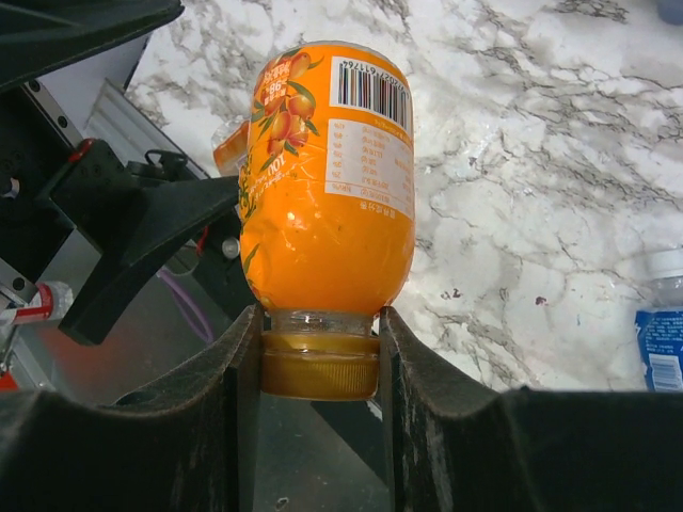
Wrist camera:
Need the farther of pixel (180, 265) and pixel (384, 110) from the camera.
pixel (180, 265)

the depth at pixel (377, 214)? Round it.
13 cm

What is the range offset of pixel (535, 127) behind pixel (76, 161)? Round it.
18 cm

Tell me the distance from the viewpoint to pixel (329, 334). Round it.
12 cm

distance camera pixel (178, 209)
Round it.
23 cm

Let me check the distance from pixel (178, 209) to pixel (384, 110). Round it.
14 cm

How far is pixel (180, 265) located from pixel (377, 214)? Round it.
53 cm

